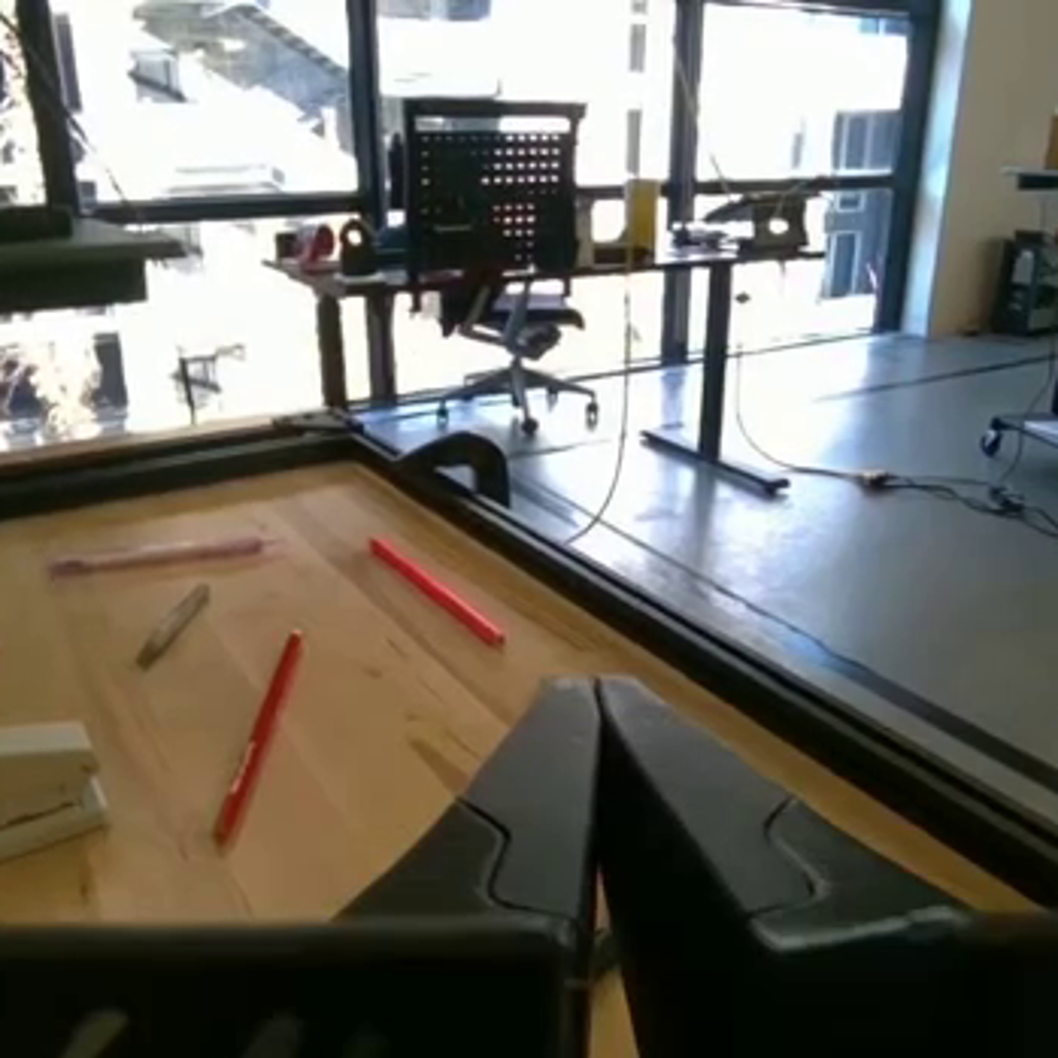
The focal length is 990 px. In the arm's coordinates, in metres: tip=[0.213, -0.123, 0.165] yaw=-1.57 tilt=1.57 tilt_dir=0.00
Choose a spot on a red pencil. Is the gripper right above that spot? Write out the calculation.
Red pencil: at (292, 650)
Where the gripper would land: below the image
Error right in the image ≈ -0.122 m
Error up in the image ≈ 0.359 m
Image right, in the arm's axes = (cos(yaw), sin(yaw)) = (cos(-1.57), sin(-1.57)) = (0.001, -1.000)
Image up, in the arm's axes = (-sin(yaw), cos(yaw)) = (1.000, 0.001)
Move = error right × image right + error up × image up = -0.122 × (0.001, -1.000) + 0.359 × (1.000, 0.001) = (0.359, 0.122) m
Target = tip + move = (0.213, -0.123) + (0.359, 0.122) = (0.572, -0.001) m
Distance to move = √(0.359² + 0.122²) = 0.379 m
Lined up (within 0.02 m)? 0.379 ≥ 0.02, so no
